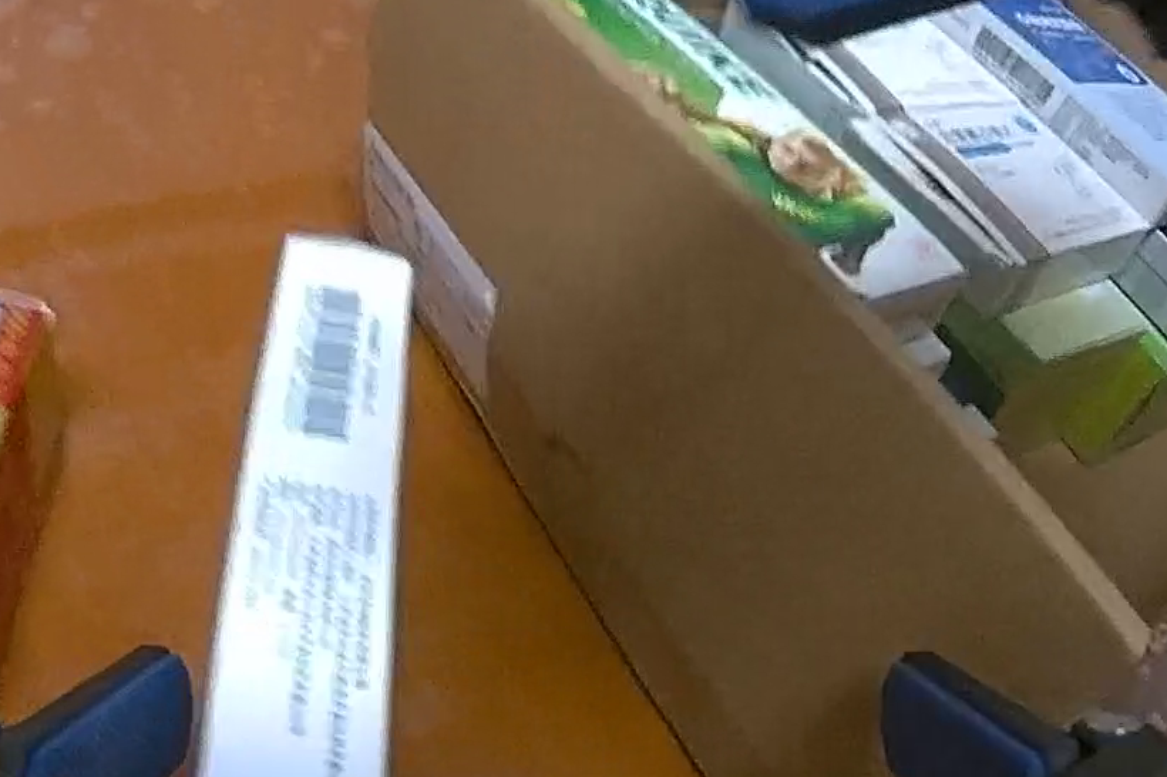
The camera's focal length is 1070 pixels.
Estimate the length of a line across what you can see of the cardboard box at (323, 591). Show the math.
True span ≈ 2.5 cm
Opposite edges: (224, 580), (393, 600)
Span in pixels = √((393 - 224)² + (600 - 580)²) = 170 px
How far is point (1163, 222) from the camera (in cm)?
29.2
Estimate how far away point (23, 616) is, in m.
0.196
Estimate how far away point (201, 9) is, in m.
0.363
